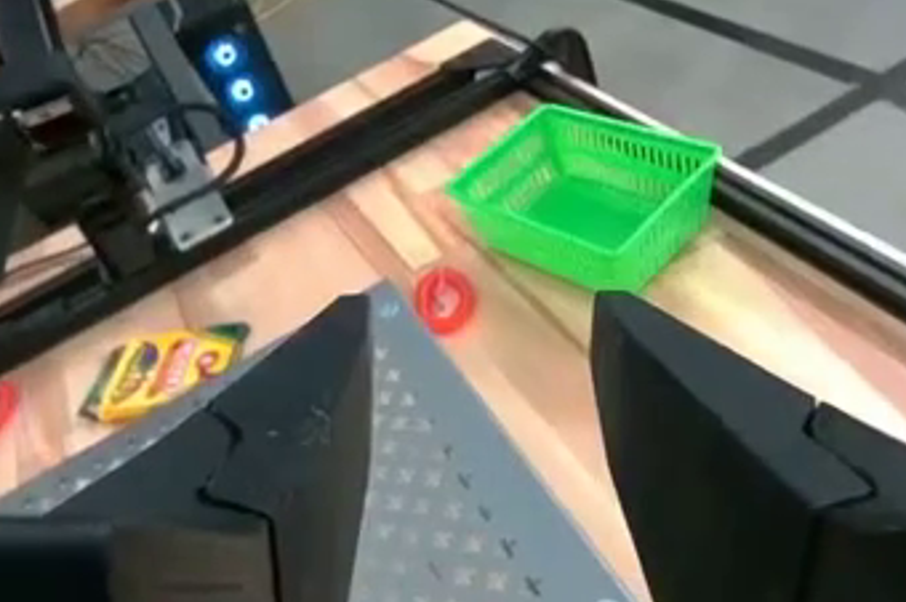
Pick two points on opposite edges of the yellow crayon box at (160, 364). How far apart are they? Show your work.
Real size ≈ 12.7 cm
Opposite edges: (84, 403), (244, 323)
Size in pixels = √((244 − 84)² + (403 − 323)²) = 179 px
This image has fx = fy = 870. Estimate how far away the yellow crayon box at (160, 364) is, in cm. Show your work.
Depth = focal length × real size / size in pixels = 870 × 12.7 / 179 = 61.7 cm
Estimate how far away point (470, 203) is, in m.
0.585
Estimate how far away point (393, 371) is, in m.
0.361
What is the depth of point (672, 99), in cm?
220.5
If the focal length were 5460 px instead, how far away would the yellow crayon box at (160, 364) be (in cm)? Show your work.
Depth = focal length × real size / size in pixels = 5460 × 12.7 / 179 = 387.4 cm
